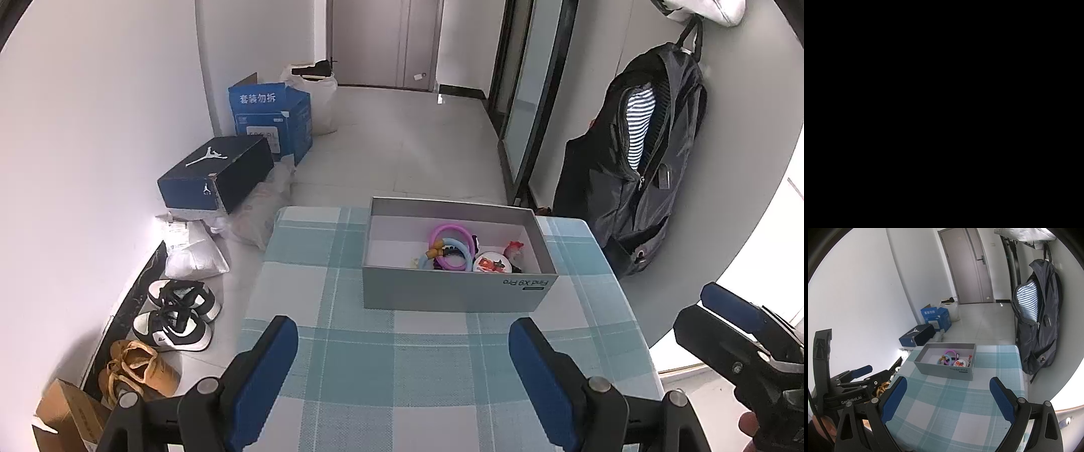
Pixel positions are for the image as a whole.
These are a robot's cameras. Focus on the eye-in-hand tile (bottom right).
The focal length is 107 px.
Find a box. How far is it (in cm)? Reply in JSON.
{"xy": [946, 369], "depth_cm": 28.6}
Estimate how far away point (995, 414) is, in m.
0.193
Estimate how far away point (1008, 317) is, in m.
1.375
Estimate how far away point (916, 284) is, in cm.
124.2
